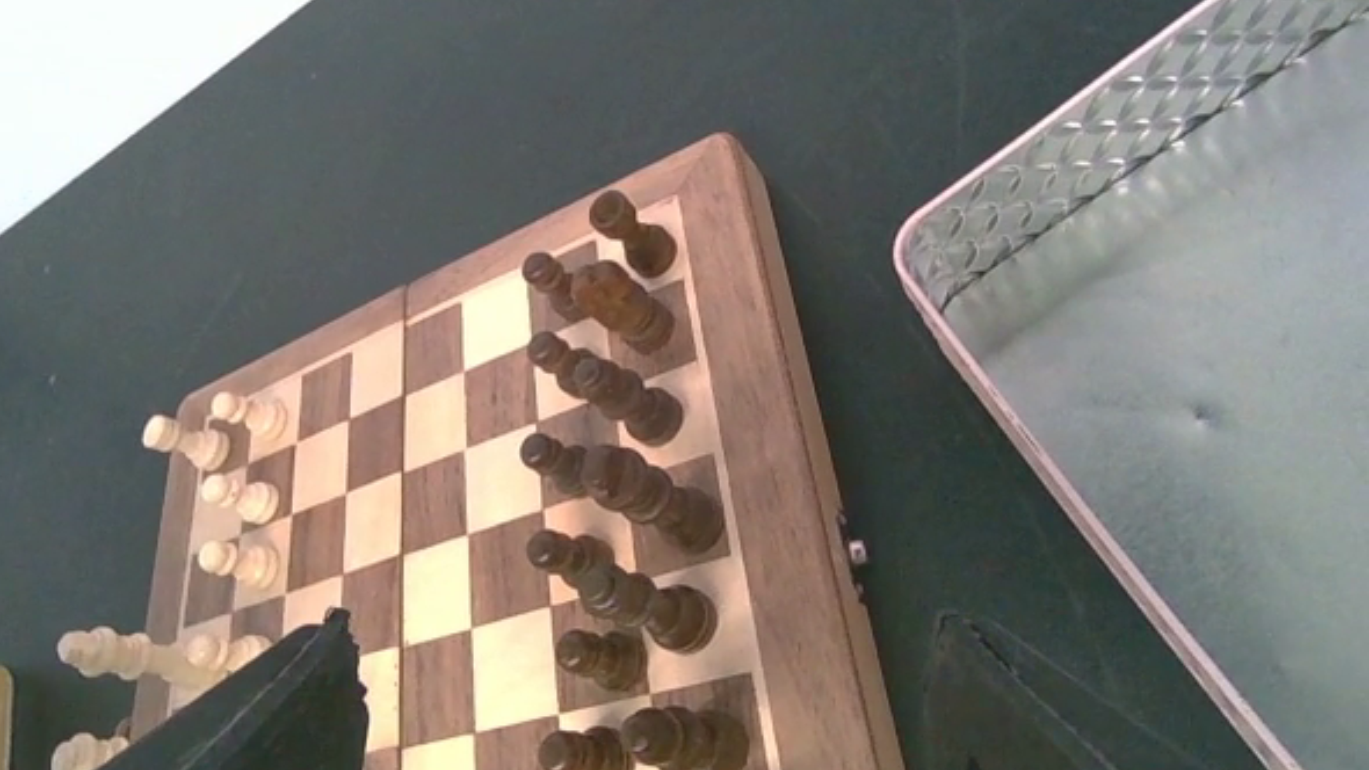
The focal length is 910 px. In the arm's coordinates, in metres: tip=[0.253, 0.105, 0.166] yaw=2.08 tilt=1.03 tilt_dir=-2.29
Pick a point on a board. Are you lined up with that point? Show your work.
Board: at (411, 506)
Spot straight below the gripper: (971, 762)
Gap right in the picture ~ -0.168 m
Gap up in the picture ~ 0.086 m
Picture right, in the arm's axes = (cos(yaw), sin(yaw)) = (cos(2.08), sin(2.08)) = (-0.487, 0.873)
Picture up, in the arm's axes = (-sin(yaw), cos(yaw)) = (-0.873, -0.487)
Move = gap right * picture right + gap up * picture up = -0.168 * (-0.487, 0.873) + 0.086 * (-0.873, -0.487) = (0.007, -0.189) m
New position = tip + move = (0.253, 0.105) + (0.007, -0.189) = (0.260, -0.084) m
Distance to move = sqrt(0.007**2 + (-0.189)**2) = 0.189 m
Lined up (within 0.02 m)? 0.189 >= 0.02, so no
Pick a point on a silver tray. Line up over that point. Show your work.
Silver tray: at (1140, 279)
Spot straight below the gripper: (971, 762)
Gap right in the picture ~ 0.063 m
Gap up in the picture ~ 0.114 m
Picture right, in the arm's axes = (cos(yaw), sin(yaw)) = (cos(2.08), sin(2.08)) = (-0.487, 0.873)
Picture up, in the arm's axes = (-sin(yaw), cos(yaw)) = (-0.873, -0.487)
Move = gap right * picture right + gap up * picture up = 0.063 * (-0.487, 0.873) + 0.114 * (-0.873, -0.487) = (-0.130, -0.001) m
New position = tip + move = (0.253, 0.105) + (-0.130, -0.001) = (0.123, 0.104) m
Distance to move = sqrt((-0.130)**2 + (-0.001)**2) = 0.130 m
Already lined up (within 0.02 m)? 0.130 >= 0.02, so no
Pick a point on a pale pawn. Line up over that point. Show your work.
Pale pawn: at (205, 448)
Spot straight below the gripper: (971, 762)
Gap right in the picture ~ -0.281 m
Gap up in the picture ~ 0.127 m
Picture right, in the arm's axes = (cos(yaw), sin(yaw)) = (cos(2.08), sin(2.08)) = (-0.487, 0.873)
Picture up, in the arm's axes = (-sin(yaw), cos(yaw)) = (-0.873, -0.487)
Move = gap right * picture right + gap up * picture up = -0.281 * (-0.487, 0.873) + 0.127 * (-0.873, -0.487) = (0.026, -0.307) m
New position = tip + move = (0.253, 0.105) + (0.026, -0.307) = (0.279, -0.202) m
Distance to move = sqrt(0.026**2 + (-0.307)**2) = 0.308 m
Already lined up (within 0.02 m)? 0.308 >= 0.02, so no
